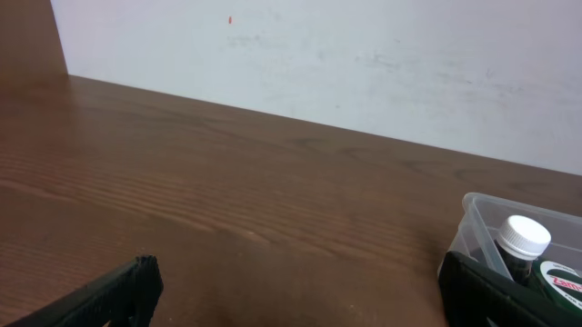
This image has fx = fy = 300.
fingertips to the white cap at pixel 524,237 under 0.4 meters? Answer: yes
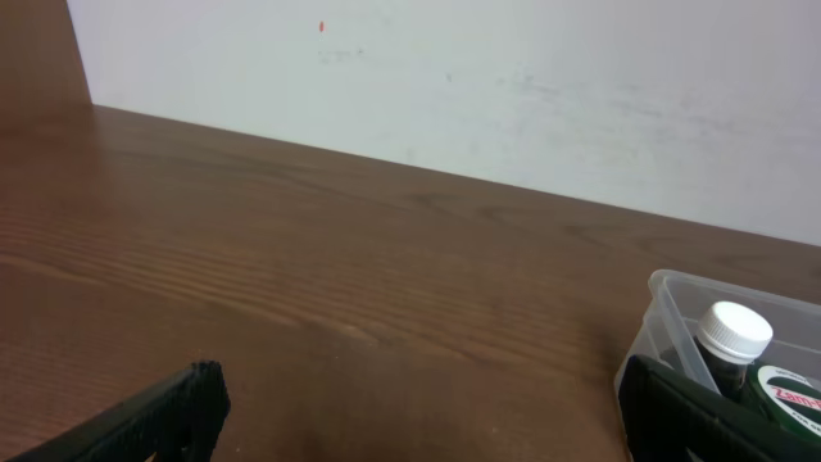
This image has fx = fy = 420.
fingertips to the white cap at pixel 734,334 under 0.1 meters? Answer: no
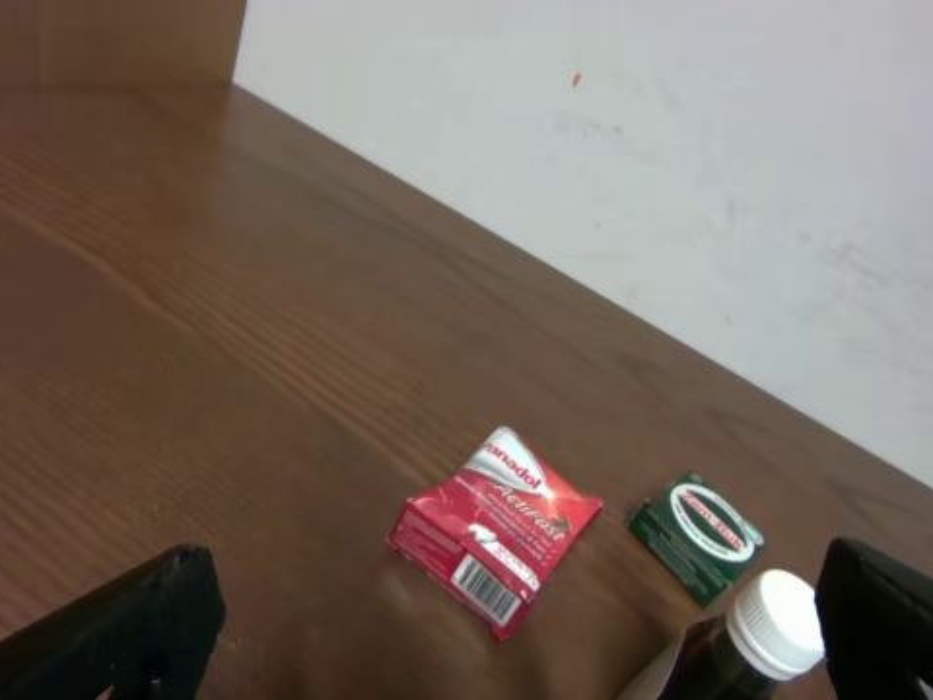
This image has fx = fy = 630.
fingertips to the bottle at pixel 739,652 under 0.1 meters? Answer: no
